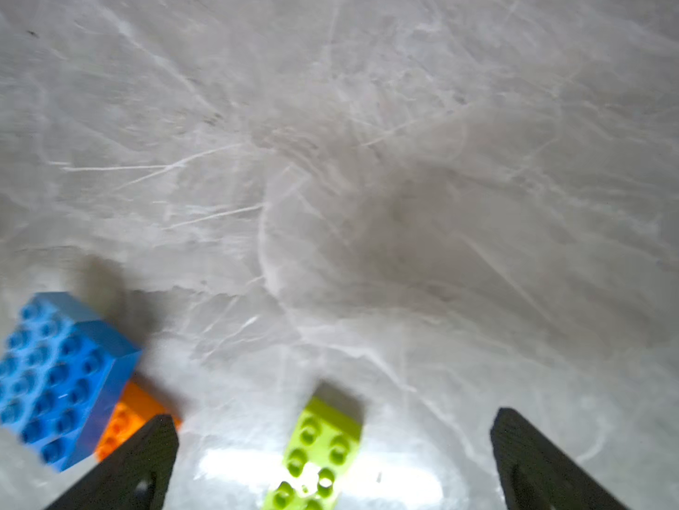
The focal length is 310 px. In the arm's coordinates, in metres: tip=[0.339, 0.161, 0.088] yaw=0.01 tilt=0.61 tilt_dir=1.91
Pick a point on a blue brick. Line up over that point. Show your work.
Blue brick: pixel (61, 373)
Where the gripper would land: (358, 369)
Error right in the image ≈ -0.149 m
Error up in the image ≈ -0.002 m
Image right, in the arm's axes = (cos(yaw), sin(yaw)) = (cos(0.01), sin(0.01)) = (1.000, 0.010)
Image up, in the arm's axes = (-sin(yaw), cos(yaw)) = (-0.010, 1.000)
Move = error right * image right + error up * image up = -0.149 * (1.000, 0.010) + (-0.002) * (-0.010, 1.000) = (-0.149, -0.003) m
New position = tip + move = (0.339, 0.161) + (-0.149, -0.003) = (0.190, 0.158) m
Distance to move = sqrt((-0.149)^2 + (-0.003)^2) = 0.149 m
Lined up before moving (within 0.02 m)? 0.149 >= 0.02, so no
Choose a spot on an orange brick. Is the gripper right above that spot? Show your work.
Orange brick: pixel (136, 410)
Where the gripper would land: (358, 369)
Error right in the image ≈ -0.126 m
Error up in the image ≈ -0.025 m
Image right, in the arm's axes = (cos(yaw), sin(yaw)) = (cos(0.01), sin(0.01)) = (1.000, 0.010)
Image up, in the arm's axes = (-sin(yaw), cos(yaw)) = (-0.010, 1.000)
Move = error right * image right + error up * image up = -0.126 * (1.000, 0.010) + (-0.025) * (-0.010, 1.000) = (-0.126, -0.026) m
New position = tip + move = (0.339, 0.161) + (-0.126, -0.026) = (0.213, 0.135) m
Distance to move = sqrt((-0.126)^2 + (-0.026)^2) = 0.129 m
Lined up (within 0.02 m)? 0.129 >= 0.02, so no
